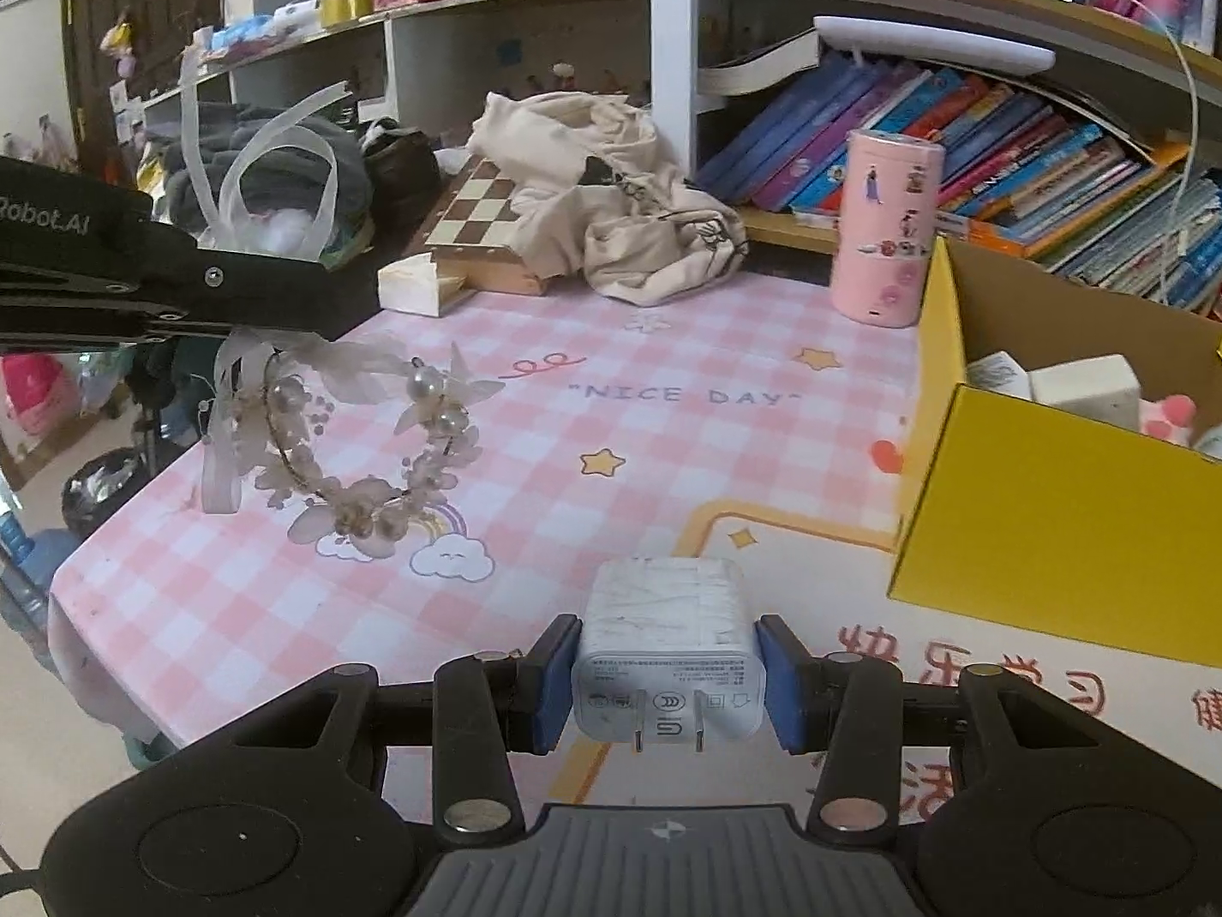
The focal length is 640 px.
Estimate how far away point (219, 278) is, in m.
0.110
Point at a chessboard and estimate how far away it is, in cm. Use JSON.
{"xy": [481, 223], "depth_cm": 55.6}
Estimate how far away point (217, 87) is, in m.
0.772
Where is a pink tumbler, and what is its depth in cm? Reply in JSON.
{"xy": [887, 228], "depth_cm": 47.3}
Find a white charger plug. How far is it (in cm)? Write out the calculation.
Position in the image: (660, 608)
Opposite edges: (578, 655), (760, 655)
Apparent size = 760 − 578 = 182 px
True size ≈ 3.4 cm
Depth = focal length × true size ÷ apparent size = 640 × 3.4 ÷ 182 = 12.0 cm
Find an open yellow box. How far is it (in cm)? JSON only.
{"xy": [1105, 524], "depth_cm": 22.2}
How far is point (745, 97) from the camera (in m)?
0.609
